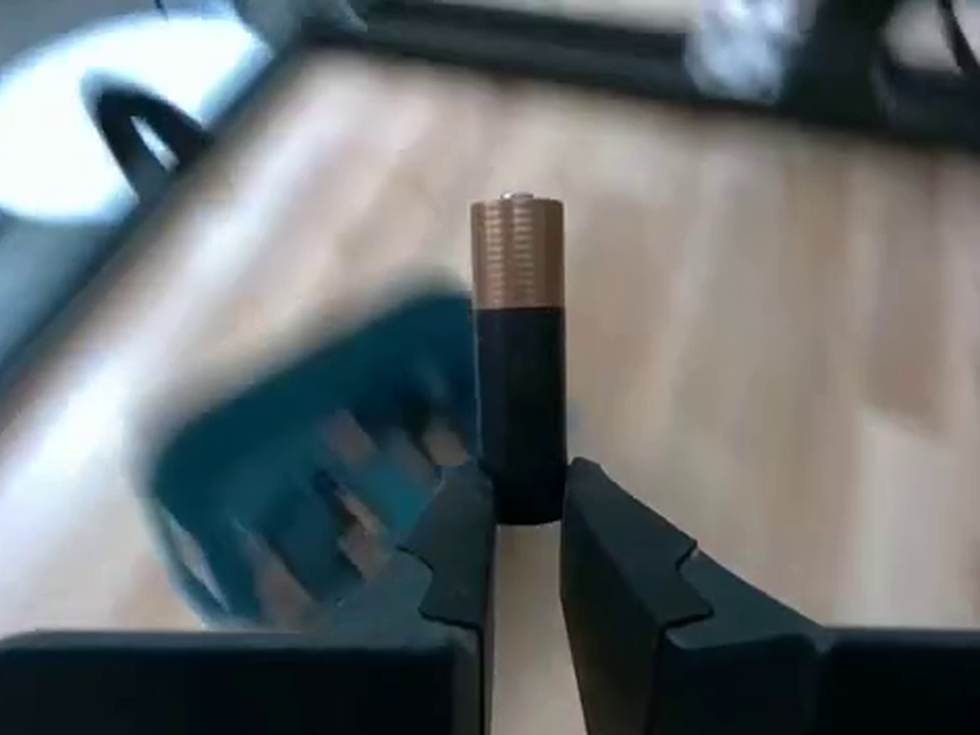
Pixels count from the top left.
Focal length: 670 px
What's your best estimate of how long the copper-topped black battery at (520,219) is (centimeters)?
4.9 centimeters
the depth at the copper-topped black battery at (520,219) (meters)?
0.099 meters
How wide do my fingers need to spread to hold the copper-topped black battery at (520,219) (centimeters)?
1.3 centimeters
